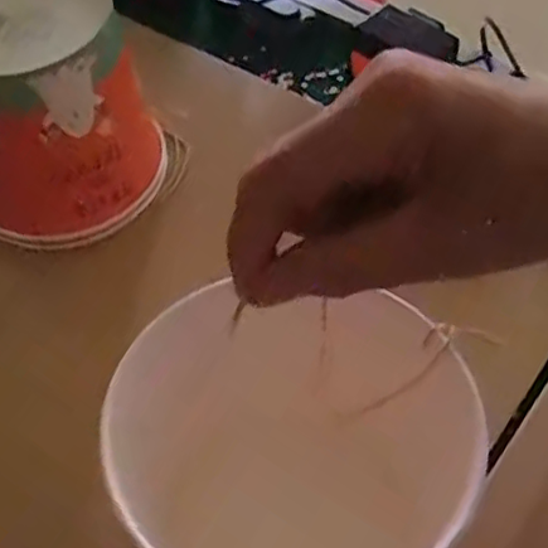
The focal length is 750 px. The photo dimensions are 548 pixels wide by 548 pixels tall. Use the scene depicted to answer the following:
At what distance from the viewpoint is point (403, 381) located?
372 mm

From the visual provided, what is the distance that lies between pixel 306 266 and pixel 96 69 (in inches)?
12.28

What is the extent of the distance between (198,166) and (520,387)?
327mm

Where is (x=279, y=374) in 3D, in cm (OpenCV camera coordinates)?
(0.2, 5.0, 36.6)

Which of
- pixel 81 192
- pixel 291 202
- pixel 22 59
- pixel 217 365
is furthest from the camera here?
pixel 81 192

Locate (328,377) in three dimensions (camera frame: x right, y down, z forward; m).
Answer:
(0.027, 0.051, 0.369)

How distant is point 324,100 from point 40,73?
288 millimetres

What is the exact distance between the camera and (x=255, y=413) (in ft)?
1.20

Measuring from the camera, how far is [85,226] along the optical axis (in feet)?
1.80

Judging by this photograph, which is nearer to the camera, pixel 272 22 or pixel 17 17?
pixel 17 17

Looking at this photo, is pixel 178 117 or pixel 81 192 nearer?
pixel 81 192

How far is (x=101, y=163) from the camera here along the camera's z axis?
0.51 meters

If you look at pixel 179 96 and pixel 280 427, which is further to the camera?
pixel 179 96

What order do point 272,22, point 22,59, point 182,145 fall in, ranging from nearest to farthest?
point 22,59 < point 182,145 < point 272,22

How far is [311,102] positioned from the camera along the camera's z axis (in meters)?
0.67

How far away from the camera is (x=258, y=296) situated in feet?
0.81

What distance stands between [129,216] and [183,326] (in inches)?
9.32

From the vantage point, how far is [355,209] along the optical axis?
23.1cm

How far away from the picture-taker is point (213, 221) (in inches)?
24.03

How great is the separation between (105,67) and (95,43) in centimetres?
2.1

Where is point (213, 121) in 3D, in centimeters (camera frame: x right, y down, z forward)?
(-5.1, -12.9, 63.4)

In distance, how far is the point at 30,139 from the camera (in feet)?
1.62

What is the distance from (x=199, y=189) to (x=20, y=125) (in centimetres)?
16.6
